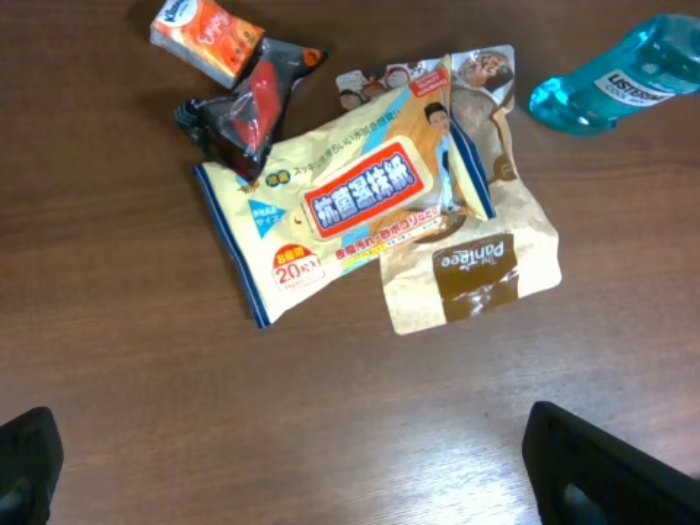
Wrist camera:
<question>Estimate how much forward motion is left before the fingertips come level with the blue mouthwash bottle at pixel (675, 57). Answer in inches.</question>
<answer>Roughly 11.4 in ahead of the tips.</answer>
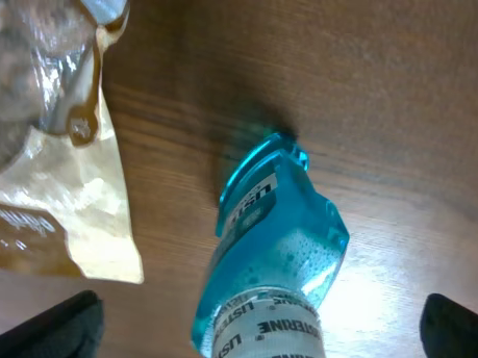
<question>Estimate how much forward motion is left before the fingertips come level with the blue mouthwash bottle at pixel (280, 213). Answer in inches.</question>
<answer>Roughly 1.3 in ahead of the tips.</answer>
